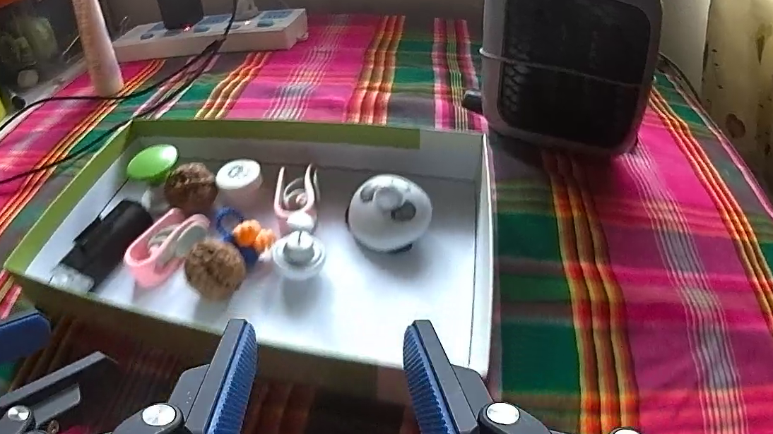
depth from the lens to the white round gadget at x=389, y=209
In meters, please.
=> 0.215
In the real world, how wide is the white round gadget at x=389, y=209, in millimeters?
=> 42
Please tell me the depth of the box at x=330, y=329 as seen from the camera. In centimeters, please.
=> 19.1
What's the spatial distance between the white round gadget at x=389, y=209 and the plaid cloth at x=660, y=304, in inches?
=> 6.1
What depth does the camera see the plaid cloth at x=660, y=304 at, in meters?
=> 0.173
